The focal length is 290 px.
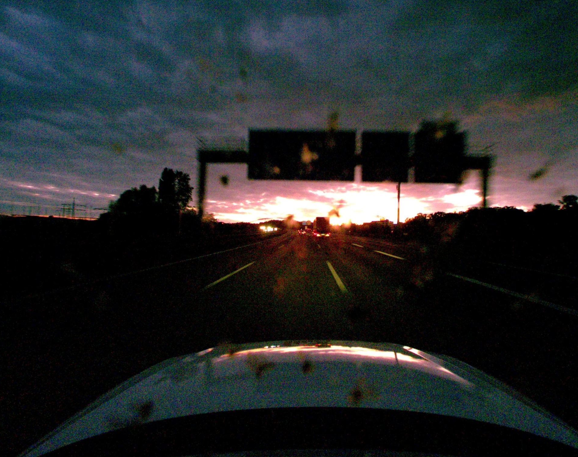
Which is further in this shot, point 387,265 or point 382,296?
point 387,265

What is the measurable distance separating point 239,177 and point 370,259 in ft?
47.1

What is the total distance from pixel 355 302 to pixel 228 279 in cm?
478

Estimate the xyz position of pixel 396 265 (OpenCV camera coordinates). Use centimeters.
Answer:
(443, 153, 1195)

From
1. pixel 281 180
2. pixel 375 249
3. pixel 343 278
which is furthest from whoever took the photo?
pixel 281 180

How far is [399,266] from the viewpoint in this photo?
462 inches

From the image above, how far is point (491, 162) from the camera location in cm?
2322

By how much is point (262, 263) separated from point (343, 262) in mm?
3847

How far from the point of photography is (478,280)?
26.9 ft

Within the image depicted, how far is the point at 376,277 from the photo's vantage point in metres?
9.13

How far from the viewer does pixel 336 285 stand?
26.6ft

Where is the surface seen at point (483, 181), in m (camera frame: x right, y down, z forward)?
(16.22, -3.88, 23.76)

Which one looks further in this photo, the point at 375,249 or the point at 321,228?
the point at 321,228

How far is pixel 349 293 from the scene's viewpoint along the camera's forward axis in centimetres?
695

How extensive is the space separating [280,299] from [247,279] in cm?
309

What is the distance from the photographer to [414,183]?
2563cm

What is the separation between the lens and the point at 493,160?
2326 centimetres

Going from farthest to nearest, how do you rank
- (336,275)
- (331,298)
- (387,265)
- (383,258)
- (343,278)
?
(383,258)
(387,265)
(336,275)
(343,278)
(331,298)

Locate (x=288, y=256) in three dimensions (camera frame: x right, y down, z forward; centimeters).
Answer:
(-4, 167, 1780)

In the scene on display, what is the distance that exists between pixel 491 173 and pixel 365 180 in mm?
10299

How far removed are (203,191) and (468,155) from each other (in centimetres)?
2233

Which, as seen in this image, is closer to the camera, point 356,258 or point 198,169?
point 356,258

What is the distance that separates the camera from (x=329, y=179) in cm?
2426
